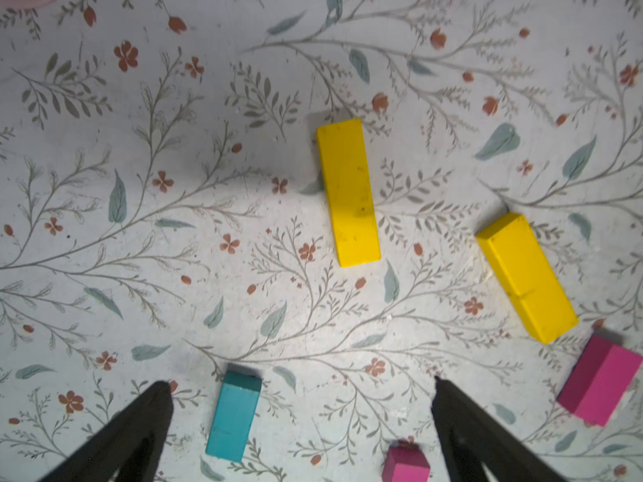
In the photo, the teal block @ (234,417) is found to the left of the gripper.
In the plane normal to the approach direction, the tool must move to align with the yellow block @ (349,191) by 32 millimetres to the right and 35 millimetres up.
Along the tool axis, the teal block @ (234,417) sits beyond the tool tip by 62 millimetres.
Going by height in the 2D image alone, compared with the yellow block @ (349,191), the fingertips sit lower.
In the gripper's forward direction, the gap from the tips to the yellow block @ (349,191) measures 110 millimetres.
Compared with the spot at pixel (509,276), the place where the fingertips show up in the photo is lower.
